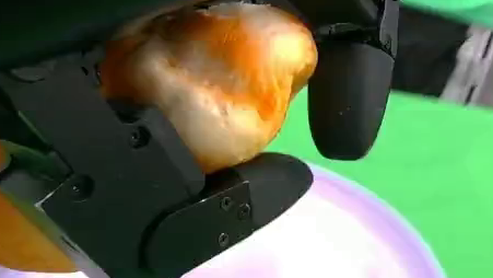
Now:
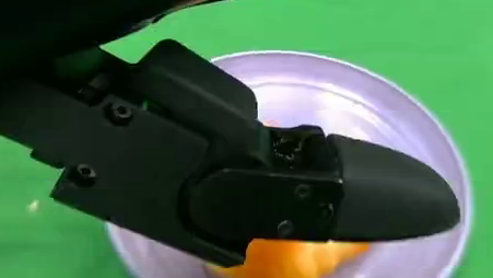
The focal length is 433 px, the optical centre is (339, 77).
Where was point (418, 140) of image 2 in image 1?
[395, 262]
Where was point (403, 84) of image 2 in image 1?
[383, 198]
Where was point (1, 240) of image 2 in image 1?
out of view
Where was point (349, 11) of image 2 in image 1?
hidden
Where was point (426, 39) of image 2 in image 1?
[411, 152]
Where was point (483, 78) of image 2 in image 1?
[474, 195]
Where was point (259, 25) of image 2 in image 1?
hidden
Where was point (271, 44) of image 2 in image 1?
hidden
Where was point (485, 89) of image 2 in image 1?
[477, 207]
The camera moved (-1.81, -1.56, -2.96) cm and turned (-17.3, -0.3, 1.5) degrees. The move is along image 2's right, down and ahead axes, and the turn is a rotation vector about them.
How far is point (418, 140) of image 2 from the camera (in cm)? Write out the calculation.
In image 1: (395, 262)
Lens distortion: small
Without the rotation = (395, 262) rotated by (17.3, 0.3, -1.5) degrees = (396, 120)
Parallax in x = 396 − 418 = -22 px
Pixels from centre = 396 − 339 = 57 px
Depth = (focal length × move right − pixels from centre × move ahead) / parallax = (433 × (-1.81) − 57 × (-2.96)) / (-22) = (-783.73 − (-168.72)) / (-22) = -615.01 / (-22) = 28.0 cm
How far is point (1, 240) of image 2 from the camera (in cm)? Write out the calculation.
In image 1: out of view, so can't triangulate
Depth by eye ≈ 19.6 cm
